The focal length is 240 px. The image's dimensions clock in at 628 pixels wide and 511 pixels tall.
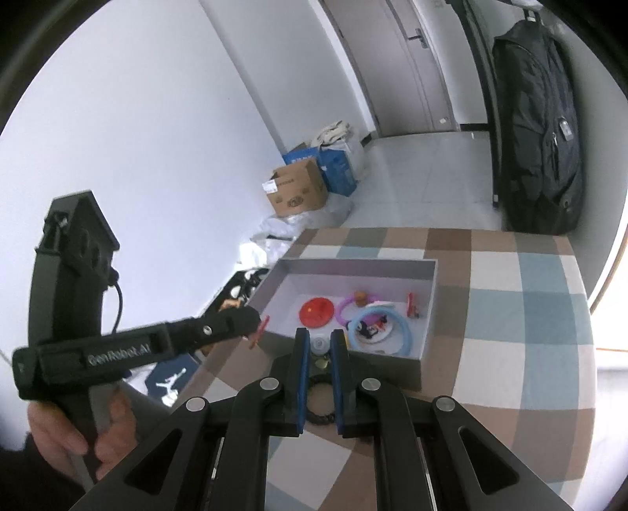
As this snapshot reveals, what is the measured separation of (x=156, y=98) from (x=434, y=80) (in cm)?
216.1

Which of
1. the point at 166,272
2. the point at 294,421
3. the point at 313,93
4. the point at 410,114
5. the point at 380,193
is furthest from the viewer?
the point at 410,114

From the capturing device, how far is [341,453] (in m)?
0.157

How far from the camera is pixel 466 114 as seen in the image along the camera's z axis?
1571 mm

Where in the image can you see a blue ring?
(379, 332)

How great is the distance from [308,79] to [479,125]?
157.6cm

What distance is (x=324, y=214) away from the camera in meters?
1.145

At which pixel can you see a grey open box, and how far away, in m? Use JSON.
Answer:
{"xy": [393, 368], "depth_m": 0.157}

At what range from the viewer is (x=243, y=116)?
1.034 metres

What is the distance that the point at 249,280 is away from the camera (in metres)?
1.050

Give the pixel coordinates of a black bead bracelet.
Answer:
(320, 409)

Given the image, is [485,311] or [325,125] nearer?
[485,311]

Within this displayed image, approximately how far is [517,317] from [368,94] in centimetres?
253.0

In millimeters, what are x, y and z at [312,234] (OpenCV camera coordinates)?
(-15, -68, 421)

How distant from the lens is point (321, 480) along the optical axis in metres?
0.143

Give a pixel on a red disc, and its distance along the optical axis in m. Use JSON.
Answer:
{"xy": [316, 311], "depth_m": 0.281}

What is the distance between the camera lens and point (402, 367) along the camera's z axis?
5.97 inches

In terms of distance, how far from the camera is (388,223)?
3.594ft

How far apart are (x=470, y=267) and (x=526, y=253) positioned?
0.083m

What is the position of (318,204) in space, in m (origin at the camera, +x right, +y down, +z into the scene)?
(-0.013, -0.337, 1.158)

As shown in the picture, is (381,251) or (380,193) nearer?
(381,251)
